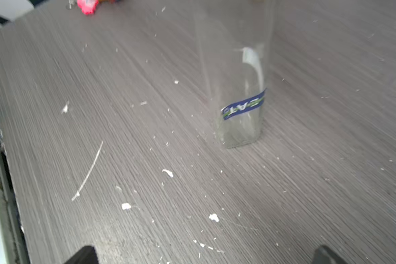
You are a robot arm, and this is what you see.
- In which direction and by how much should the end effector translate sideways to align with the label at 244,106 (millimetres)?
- right: 30 mm
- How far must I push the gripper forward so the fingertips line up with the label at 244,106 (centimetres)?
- 13.7 cm
